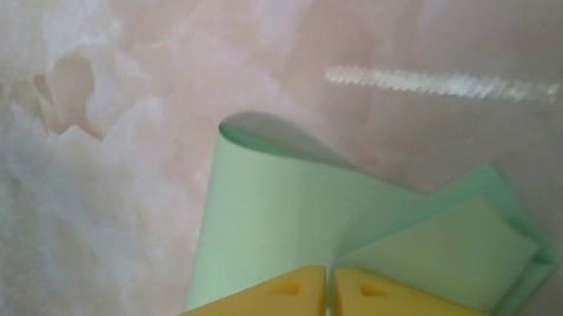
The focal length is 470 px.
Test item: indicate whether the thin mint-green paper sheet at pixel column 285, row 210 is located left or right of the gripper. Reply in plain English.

Aligning the TCP with the thin mint-green paper sheet requires a shift to the left.

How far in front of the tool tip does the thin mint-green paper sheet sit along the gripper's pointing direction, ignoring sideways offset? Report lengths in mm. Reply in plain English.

The forward offset of the thin mint-green paper sheet from the gripper's fingertips along the gripper's pointing direction is 10 mm.

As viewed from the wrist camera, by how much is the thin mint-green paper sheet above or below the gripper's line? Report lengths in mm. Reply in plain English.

On the wrist cam picture, the thin mint-green paper sheet is away from where the fingers aim, vertically, by 11 mm up.

